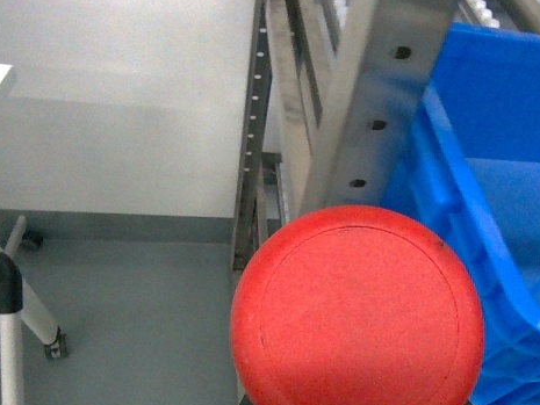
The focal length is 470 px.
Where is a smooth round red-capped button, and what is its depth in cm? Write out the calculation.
Pixel: (358, 324)
Edges: (231, 332), (482, 332)
Apparent size = 482 - 231 = 251 px
True size: about 3.6 cm
Depth = focal length * true size / apparent size = 470 * 3.6 / 251 = 6.7 cm
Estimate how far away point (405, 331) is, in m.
0.066
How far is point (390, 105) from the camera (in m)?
0.312
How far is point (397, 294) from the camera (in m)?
0.068
